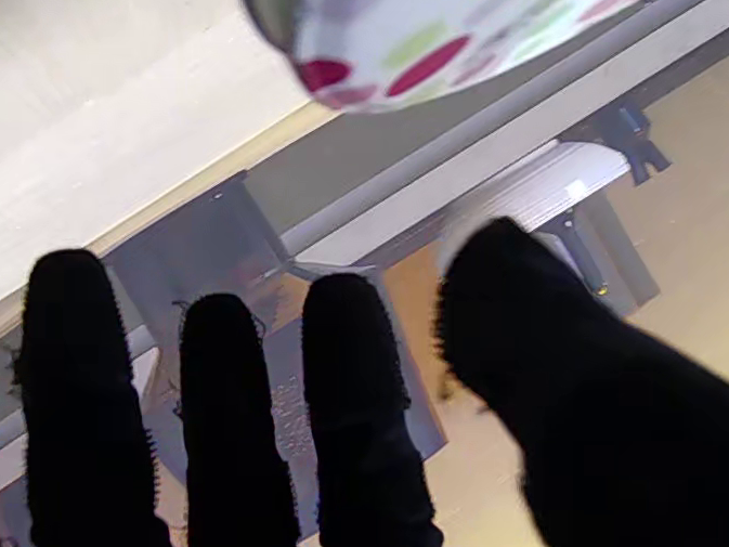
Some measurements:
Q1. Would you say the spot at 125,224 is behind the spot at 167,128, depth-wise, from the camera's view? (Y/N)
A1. Y

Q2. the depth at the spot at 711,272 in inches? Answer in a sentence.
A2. The distance from the camera to the spot at 711,272 comes out to 17.9 in.

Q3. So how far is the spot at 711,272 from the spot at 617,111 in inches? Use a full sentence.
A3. The segment joining the spot at 711,272 and the spot at 617,111 has a length of 5.1 in.

